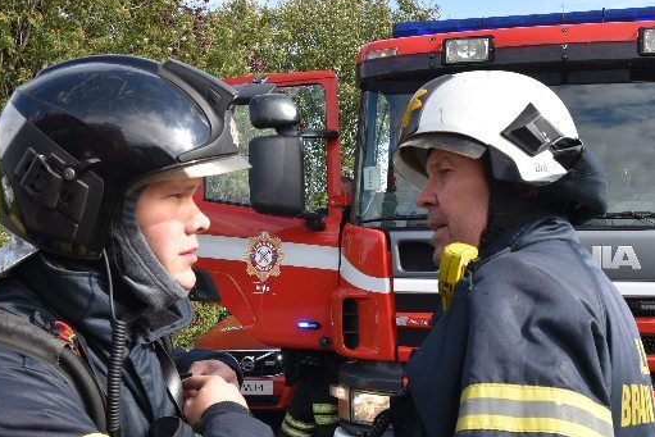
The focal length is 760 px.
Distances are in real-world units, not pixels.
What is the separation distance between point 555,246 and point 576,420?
43 centimetres

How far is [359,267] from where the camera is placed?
4241 mm

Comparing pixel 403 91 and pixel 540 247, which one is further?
pixel 403 91

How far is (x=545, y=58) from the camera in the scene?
4038 millimetres

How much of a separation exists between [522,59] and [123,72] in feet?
9.69

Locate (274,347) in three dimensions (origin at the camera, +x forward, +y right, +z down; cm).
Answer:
(570, -39, 96)

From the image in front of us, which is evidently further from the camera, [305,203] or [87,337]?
[305,203]

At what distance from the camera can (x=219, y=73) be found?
12537mm

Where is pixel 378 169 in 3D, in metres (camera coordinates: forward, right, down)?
(4.36, 0.29, -0.28)

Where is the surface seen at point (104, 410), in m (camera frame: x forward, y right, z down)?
(1.36, -0.39, 0.34)

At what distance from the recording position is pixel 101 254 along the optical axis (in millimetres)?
1525

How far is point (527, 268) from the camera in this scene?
4.86 ft

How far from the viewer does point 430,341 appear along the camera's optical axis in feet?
5.28

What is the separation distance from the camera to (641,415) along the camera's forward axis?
161 centimetres

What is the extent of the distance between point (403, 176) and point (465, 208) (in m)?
0.58

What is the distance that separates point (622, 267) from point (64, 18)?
829 cm

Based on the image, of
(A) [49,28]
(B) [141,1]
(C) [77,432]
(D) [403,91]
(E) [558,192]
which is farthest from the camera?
(B) [141,1]

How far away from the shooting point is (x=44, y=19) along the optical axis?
9758 millimetres

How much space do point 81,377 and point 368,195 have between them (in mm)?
3126

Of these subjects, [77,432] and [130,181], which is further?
[130,181]

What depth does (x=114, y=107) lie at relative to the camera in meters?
1.50

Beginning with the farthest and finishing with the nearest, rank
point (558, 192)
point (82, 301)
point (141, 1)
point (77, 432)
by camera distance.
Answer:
point (141, 1) > point (558, 192) > point (82, 301) > point (77, 432)

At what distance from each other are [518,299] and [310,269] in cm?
341
